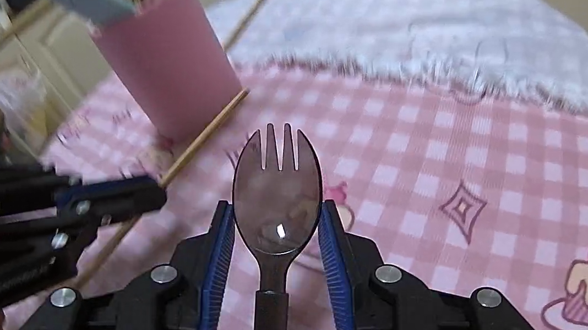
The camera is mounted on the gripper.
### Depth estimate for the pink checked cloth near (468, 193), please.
The pink checked cloth near (468, 193) sits about 0.155 m away.

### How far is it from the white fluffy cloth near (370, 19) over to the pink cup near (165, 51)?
Around 0.181 m.

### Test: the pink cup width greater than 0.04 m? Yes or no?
Yes

